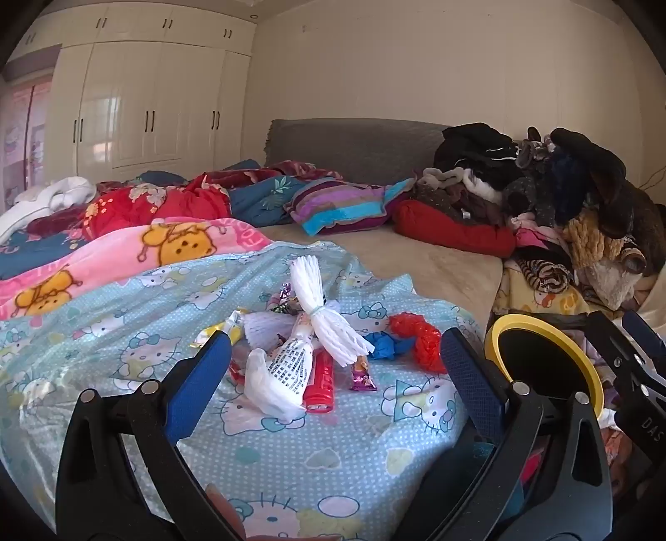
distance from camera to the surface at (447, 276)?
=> 0.64m.
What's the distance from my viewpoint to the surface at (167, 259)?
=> 0.51m.
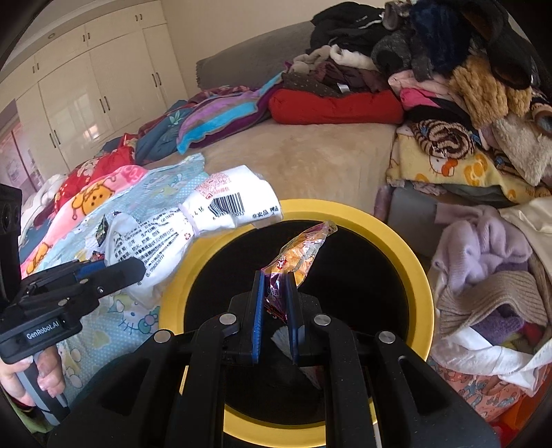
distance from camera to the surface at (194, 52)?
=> 1.85m.
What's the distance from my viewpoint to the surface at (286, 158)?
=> 0.49m.
